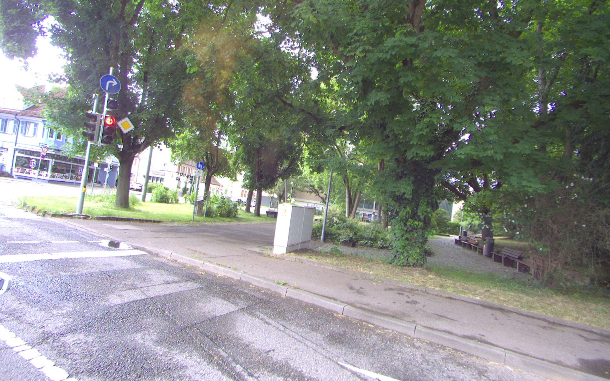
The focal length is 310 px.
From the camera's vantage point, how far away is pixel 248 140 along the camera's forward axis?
21.6m

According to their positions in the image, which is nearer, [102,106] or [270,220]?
[102,106]

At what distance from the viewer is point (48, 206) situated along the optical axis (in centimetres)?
1180

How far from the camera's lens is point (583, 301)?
717 centimetres

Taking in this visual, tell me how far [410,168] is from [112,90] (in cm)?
978

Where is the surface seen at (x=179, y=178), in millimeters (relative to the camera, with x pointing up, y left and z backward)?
(3590, 23675, -58431)

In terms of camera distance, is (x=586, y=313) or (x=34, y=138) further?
(x=34, y=138)

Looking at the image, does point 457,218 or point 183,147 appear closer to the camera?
point 183,147

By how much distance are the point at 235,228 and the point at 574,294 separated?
41.8 ft

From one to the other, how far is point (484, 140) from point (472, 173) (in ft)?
7.51

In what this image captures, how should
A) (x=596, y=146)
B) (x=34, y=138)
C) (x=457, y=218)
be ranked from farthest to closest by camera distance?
1. (x=457, y=218)
2. (x=34, y=138)
3. (x=596, y=146)

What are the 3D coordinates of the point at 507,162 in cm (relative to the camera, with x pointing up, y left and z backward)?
(70, -400, -624)

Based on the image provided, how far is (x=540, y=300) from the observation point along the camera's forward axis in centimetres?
675

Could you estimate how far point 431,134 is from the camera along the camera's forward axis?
19.8ft

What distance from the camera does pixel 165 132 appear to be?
14.6 metres

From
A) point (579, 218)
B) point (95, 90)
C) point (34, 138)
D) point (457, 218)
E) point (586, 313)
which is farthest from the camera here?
point (457, 218)

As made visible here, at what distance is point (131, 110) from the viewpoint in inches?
563

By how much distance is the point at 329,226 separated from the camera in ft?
54.9

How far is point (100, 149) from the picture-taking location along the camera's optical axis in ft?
49.4

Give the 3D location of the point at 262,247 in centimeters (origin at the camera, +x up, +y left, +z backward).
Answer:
(-148, 138, -994)

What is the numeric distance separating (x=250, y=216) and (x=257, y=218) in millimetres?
2080

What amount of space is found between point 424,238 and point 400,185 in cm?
170

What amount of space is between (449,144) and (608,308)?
15.3ft
